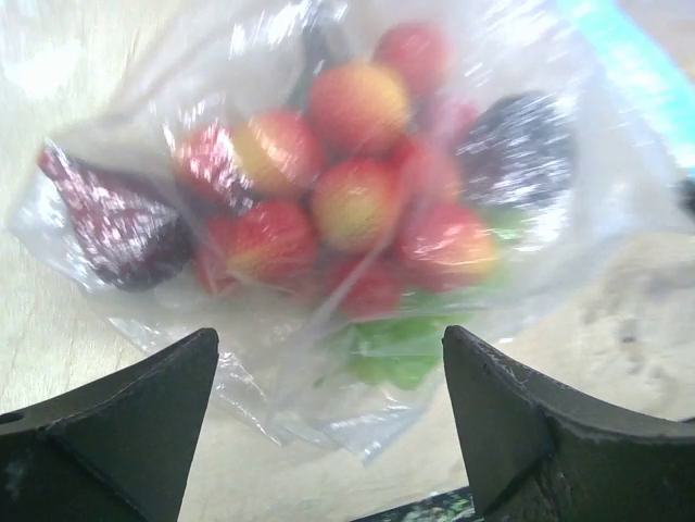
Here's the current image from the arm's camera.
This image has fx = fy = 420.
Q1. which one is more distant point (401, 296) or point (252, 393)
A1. point (252, 393)

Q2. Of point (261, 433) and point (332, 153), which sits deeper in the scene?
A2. point (261, 433)

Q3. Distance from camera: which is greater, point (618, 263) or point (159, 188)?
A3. point (618, 263)

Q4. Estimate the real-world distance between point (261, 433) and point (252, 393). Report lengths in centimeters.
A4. 2.4 centimetres

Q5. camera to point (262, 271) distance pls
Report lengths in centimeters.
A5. 17.7 centimetres

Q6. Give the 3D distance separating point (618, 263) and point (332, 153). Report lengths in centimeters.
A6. 26.4 centimetres

